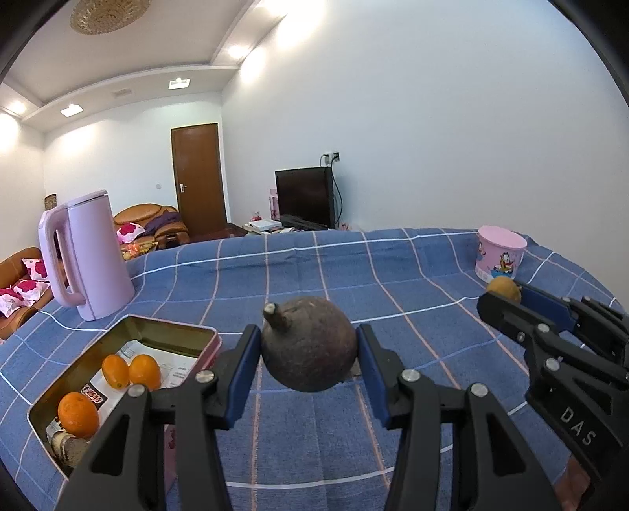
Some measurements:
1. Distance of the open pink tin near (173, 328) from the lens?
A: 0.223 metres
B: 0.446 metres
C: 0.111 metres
A
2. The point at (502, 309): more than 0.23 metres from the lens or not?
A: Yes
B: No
B
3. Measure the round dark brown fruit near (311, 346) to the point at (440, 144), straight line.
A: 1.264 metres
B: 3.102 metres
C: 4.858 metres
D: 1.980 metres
A
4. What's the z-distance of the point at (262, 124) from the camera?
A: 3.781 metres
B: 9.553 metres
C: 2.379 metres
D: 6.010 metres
C
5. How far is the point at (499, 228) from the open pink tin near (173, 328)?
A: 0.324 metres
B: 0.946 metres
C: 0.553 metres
C
